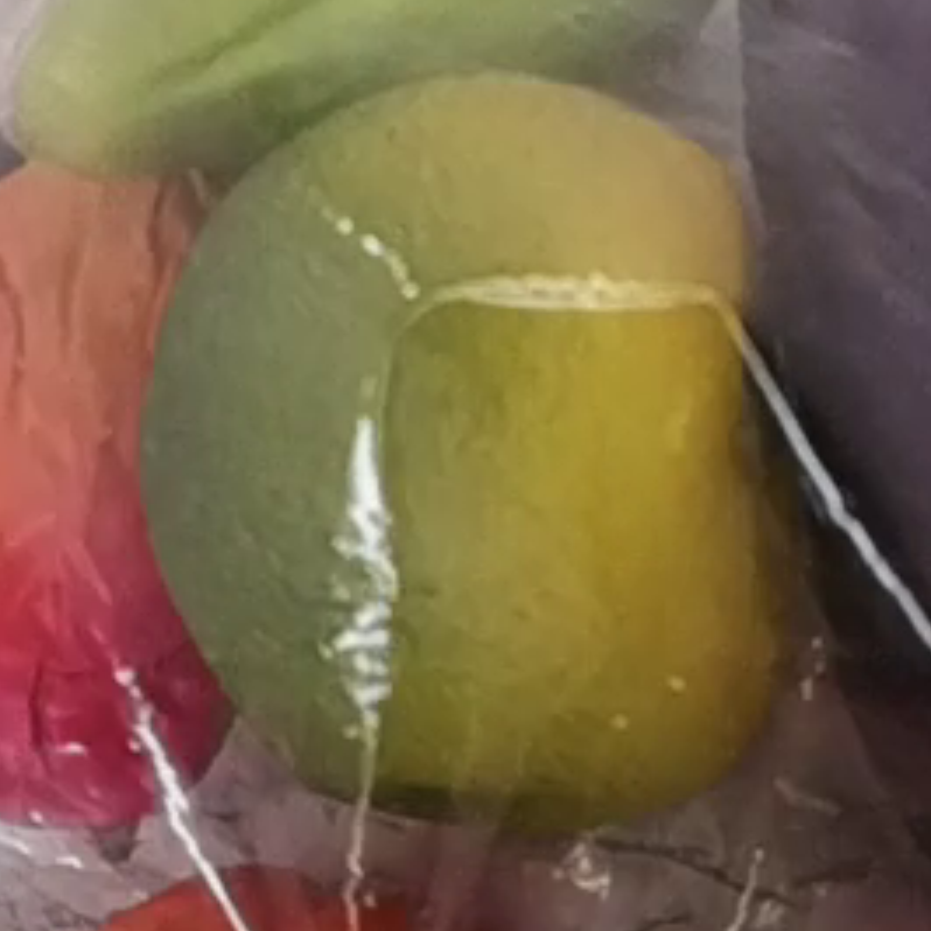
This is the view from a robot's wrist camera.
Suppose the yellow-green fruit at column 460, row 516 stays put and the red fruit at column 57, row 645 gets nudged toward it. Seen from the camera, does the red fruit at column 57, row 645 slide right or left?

Right

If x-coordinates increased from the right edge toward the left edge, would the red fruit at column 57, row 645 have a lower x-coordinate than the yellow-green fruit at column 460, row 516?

No

